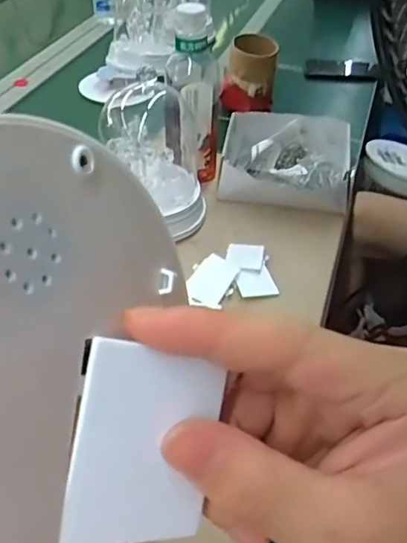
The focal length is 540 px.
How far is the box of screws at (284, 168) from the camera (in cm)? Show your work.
Edge pixels: (220, 168), (351, 167)
True span ≈ 19.9 cm
Span in the image = √((351 - 220)² + (168 - 167)²) = 131 px
Distance from the camera = focal length · true span / span in the image = 540 · 19.9 / 131 = 82.0 cm
